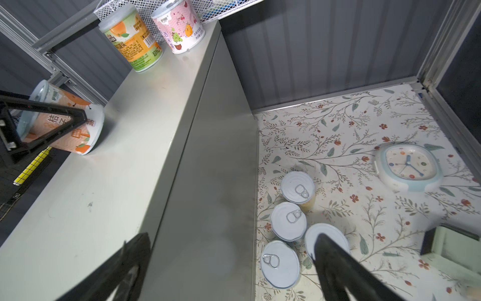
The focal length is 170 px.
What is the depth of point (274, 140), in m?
0.565
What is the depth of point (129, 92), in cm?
31.4
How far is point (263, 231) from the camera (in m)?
0.427
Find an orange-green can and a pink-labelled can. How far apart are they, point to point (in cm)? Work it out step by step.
Orange-green can: at (122, 26), depth ≈ 29.4 cm
Pink-labelled can: at (174, 17), depth ≈ 27.7 cm
Offset across the image ≈ 9.7 cm
Depth offset = 29.4 - 27.7 = 1.7 cm
Distance = sqrt(offset across the image^2 + depth offset^2) = sqrt(9.7^2 + 1.7^2) = 9.8 cm
